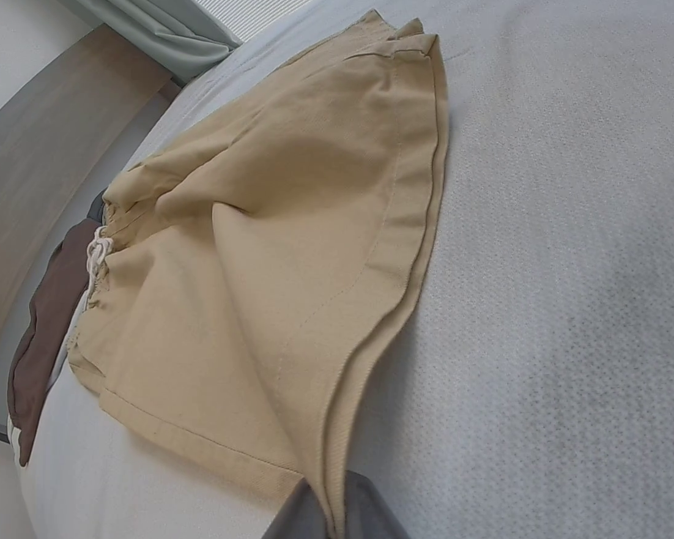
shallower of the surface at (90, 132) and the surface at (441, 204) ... surface at (441, 204)
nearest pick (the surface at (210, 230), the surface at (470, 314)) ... surface at (470, 314)
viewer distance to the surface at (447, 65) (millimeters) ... 176
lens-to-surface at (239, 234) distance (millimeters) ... 154
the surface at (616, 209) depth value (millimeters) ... 80
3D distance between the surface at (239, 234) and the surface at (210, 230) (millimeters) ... 63
